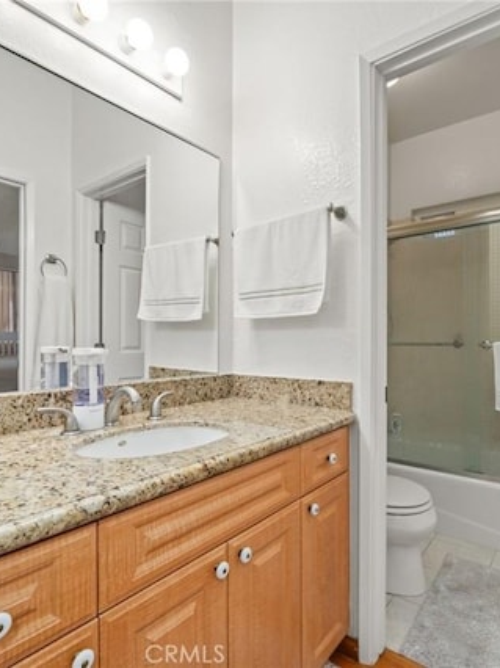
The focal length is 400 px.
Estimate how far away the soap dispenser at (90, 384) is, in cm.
117.3
